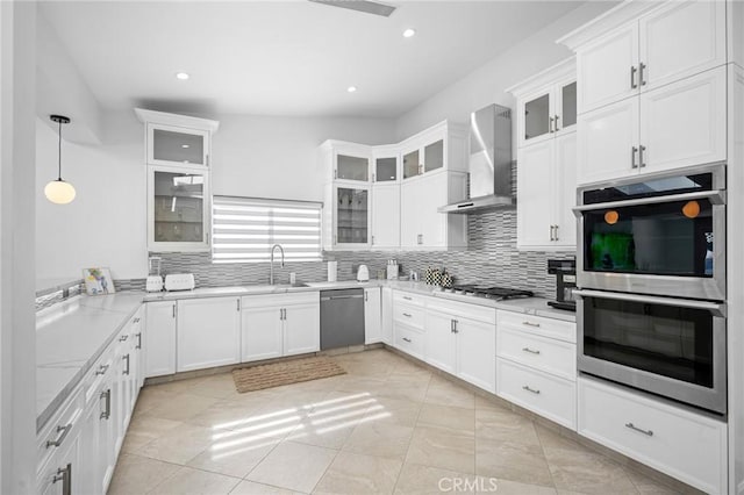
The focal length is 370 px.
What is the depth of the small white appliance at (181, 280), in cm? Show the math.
Edge pixels: (164, 282), (195, 281)
True size ≈ 33.6 cm
Size in the image = sqrt((195 - 164)^2 + (282 - 281)^2) = 31 px
Distance = focal length * true size / size in the image = 370 * 33.6 / 31 = 401.0 cm
